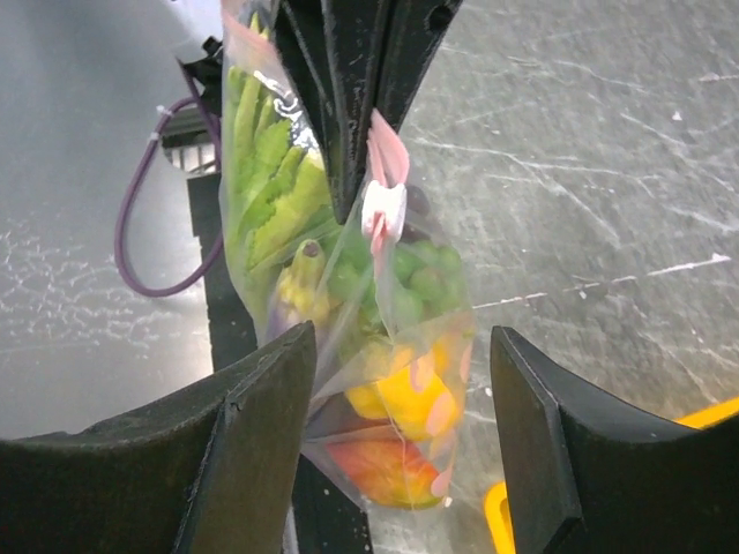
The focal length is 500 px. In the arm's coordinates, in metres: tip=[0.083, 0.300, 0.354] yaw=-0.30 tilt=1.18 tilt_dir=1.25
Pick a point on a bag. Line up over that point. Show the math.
Bag: pixel (286, 236)
Spot straight below the gripper: (402, 359)
Offset right in the picture ≈ -0.053 m
Offset up in the picture ≈ 0.058 m
Picture right, in the arm's axes = (cos(yaw), sin(yaw)) = (cos(-0.30), sin(-0.30)) = (0.955, -0.296)
Picture up, in the arm's axes = (-sin(yaw), cos(yaw)) = (0.296, 0.955)
Move = offset right · picture right + offset up · picture up = -0.053 · (0.955, -0.296) + 0.058 · (0.296, 0.955) = (-0.033, 0.071) m
New position = tip + move = (0.083, 0.300) + (-0.033, 0.071) = (0.050, 0.371) m
Distance to move = √((-0.033)² + 0.071²) = 0.078 m
Lined up before the move (within 0.02 m)? 0.078 ≥ 0.02, so no
